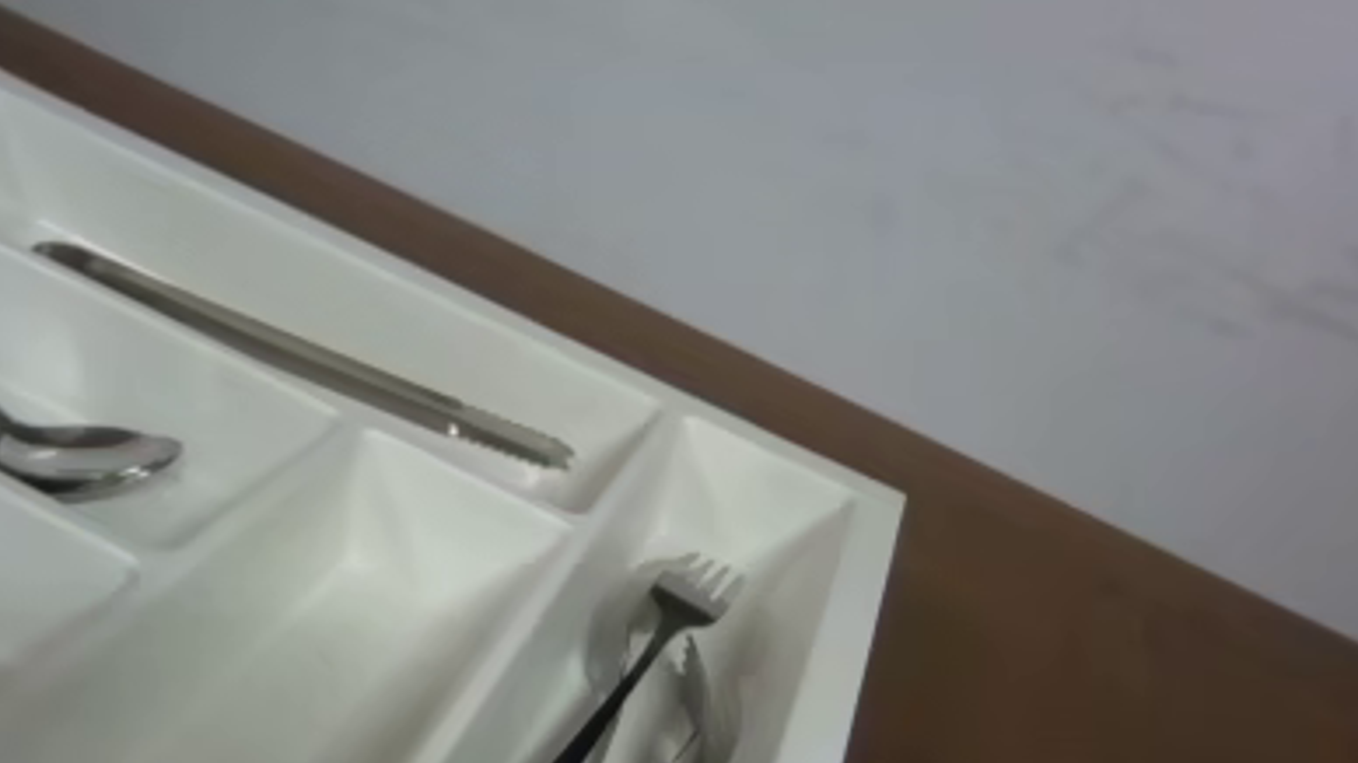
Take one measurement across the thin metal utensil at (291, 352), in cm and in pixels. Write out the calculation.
True size: about 24.3 cm
Opposite edges: (35, 248), (567, 464)
Apparent size = sqrt((567 - 35)^2 + (464 - 248)^2) = 574 px
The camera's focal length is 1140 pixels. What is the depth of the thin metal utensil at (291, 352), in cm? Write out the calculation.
Depth = focal length * true size / apparent size = 1140 * 24.3 / 574 = 48.3 cm
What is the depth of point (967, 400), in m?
0.593
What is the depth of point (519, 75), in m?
0.614
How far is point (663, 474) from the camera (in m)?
0.423
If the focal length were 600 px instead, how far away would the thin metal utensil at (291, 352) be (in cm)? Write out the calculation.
Depth = focal length * true size / apparent size = 600 * 24.3 / 574 = 25.4 cm
